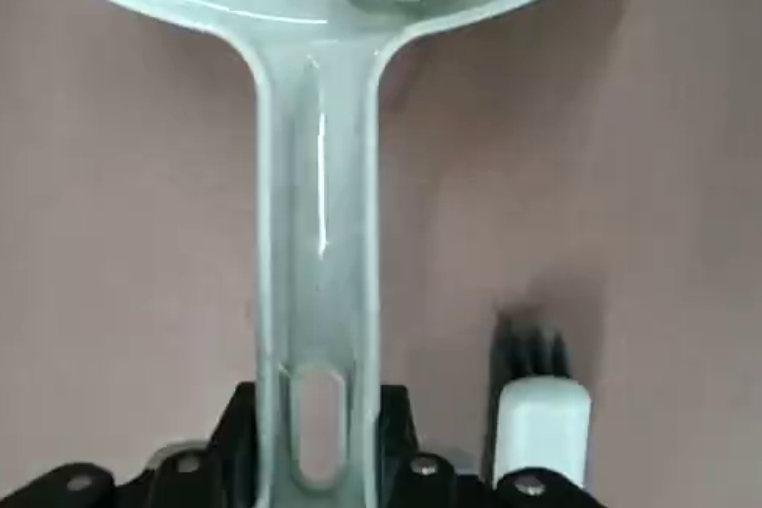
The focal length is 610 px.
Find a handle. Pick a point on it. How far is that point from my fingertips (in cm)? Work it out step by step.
Where the fingertips would meet: pixel (324, 415), depth ~ 15.6 cm
Handle: pixel (317, 89), depth ~ 15.7 cm
Ahead = object depth - fingertip depth = 15.7 - 15.6 = 0.1 cm
Right of the fingertips ~ -0.2 cm
Down from the fingertips ~ -8.4 cm
Distance = sqrt(ahead**2 + right**2 + down**2) = sqrt(0.1**2 + (-0.2)**2 + (-8.4)**2) = 8.4 cm
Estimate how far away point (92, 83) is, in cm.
29.1
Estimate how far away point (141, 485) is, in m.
0.11
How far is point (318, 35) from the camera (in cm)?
17.1
